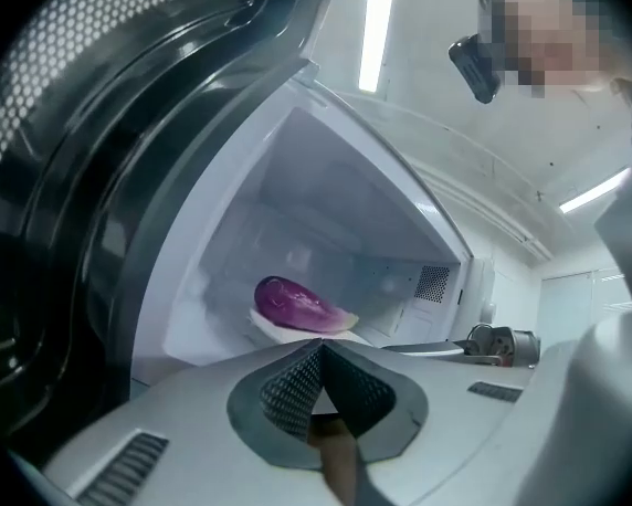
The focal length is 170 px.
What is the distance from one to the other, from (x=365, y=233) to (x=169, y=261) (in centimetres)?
26.1

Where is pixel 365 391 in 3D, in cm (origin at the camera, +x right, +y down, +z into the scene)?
(2.2, 6.4, 6.2)

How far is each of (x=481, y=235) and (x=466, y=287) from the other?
3.17m

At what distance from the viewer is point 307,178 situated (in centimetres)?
18.0

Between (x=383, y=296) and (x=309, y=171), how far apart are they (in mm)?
245

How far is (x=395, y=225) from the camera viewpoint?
19.6 centimetres

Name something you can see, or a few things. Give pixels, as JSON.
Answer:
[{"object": "white plate", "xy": [266, 327]}, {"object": "purple eggplant", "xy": [293, 303]}]

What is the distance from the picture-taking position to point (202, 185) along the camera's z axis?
0.222 feet

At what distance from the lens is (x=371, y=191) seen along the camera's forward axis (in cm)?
15.2

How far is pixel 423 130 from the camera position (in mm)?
1786

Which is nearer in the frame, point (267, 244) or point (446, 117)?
point (267, 244)

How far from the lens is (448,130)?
61.79 inches

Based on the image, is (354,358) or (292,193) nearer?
(354,358)

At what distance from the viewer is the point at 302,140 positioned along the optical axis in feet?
0.40

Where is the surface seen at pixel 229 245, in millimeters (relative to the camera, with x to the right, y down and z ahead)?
(-159, -13, 290)

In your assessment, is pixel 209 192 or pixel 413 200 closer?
pixel 209 192

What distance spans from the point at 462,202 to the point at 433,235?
2.71 meters

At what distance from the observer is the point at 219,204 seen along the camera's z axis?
8.2 cm
